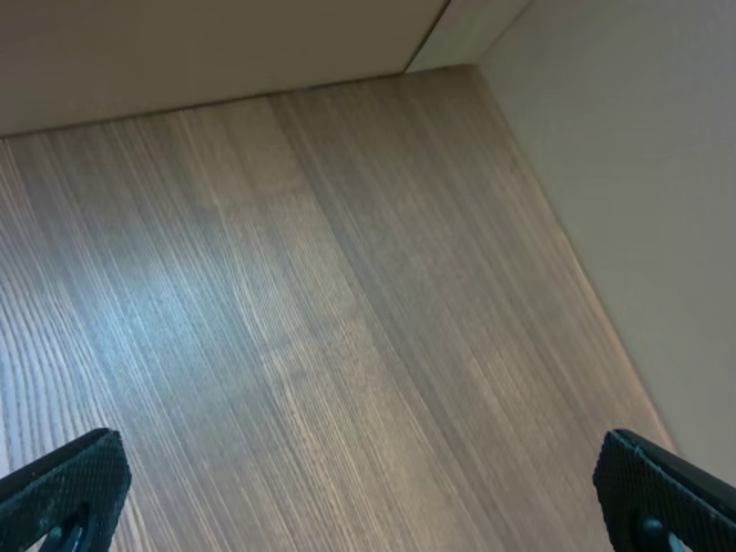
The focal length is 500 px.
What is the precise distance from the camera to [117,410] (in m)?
0.362

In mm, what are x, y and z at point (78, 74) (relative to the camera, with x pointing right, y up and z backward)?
(-216, 151, -369)

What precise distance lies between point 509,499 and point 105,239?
41.7 centimetres

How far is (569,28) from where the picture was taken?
51.8 centimetres

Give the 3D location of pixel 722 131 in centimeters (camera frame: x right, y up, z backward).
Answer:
(30.9, 12.6, -43.1)

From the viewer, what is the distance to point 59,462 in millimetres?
76

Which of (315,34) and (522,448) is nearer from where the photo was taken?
(315,34)

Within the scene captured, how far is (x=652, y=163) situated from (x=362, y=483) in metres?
0.408

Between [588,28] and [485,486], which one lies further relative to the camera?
[588,28]

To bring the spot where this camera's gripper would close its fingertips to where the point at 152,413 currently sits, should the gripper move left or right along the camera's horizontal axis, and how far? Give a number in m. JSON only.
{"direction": "left", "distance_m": 0.160}

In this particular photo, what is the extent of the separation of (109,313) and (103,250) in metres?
0.052

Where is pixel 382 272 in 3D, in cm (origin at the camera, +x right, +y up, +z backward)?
(1.4, 0.4, -48.1)

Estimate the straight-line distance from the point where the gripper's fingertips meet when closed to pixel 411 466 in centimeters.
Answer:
36.1

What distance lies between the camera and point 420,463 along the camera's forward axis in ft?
1.424

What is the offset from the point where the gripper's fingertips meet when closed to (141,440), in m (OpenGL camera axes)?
(-0.164, -0.087, -0.266)

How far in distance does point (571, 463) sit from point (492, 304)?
0.174 m

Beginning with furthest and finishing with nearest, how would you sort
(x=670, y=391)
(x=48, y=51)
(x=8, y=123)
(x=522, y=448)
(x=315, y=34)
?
(x=670, y=391)
(x=522, y=448)
(x=315, y=34)
(x=8, y=123)
(x=48, y=51)

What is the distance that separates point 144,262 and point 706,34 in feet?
1.670

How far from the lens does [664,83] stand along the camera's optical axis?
459mm

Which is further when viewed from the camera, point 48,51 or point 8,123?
point 8,123

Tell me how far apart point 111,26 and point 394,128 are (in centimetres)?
29.0

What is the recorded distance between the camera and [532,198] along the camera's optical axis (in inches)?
23.18

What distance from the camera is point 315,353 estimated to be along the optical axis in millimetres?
430

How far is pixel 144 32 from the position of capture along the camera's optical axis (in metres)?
0.359

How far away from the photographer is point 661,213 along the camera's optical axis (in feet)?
1.621

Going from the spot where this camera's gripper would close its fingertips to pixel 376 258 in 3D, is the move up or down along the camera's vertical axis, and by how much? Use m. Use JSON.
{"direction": "up", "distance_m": 0.051}

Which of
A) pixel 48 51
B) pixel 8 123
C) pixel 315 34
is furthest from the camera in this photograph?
pixel 315 34
